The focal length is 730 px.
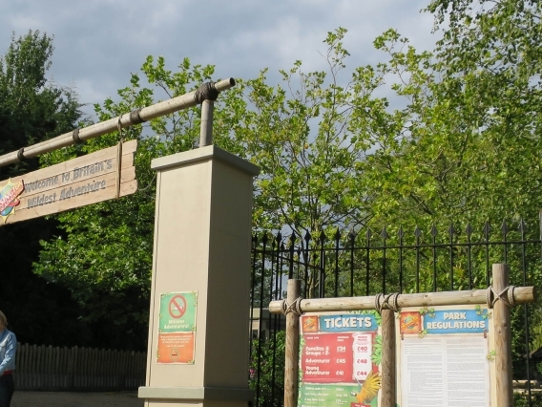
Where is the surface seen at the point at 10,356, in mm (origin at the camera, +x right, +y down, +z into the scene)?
(-3153, 1857, 8695)

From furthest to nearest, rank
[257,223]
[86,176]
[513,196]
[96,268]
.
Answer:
[96,268]
[257,223]
[513,196]
[86,176]

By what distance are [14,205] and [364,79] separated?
37.5 ft

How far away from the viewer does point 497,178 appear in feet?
45.1

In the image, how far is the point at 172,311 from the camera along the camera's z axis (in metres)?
6.65

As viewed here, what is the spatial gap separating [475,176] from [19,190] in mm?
8977

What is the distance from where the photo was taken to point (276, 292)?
7070mm

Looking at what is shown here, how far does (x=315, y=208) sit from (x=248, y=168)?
11.1 m

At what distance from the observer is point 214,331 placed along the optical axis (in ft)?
21.1

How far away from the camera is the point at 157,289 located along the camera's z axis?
6.84m

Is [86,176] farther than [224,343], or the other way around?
[86,176]

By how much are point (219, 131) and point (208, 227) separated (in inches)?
557

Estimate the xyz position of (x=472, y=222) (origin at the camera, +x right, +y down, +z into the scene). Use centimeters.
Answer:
(404, 38, 1467)

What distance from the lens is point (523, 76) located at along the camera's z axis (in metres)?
14.6

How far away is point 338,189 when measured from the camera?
17.9 metres

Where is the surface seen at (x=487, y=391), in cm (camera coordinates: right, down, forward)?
(145, 126, 487)

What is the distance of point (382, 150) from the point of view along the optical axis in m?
18.7

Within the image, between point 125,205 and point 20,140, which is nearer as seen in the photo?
point 125,205

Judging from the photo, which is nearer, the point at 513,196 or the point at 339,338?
the point at 339,338

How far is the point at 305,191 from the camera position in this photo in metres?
18.2

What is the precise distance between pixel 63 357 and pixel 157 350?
19793 millimetres

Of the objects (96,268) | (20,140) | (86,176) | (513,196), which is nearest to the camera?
(86,176)

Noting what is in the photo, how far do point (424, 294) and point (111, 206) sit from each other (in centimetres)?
1873
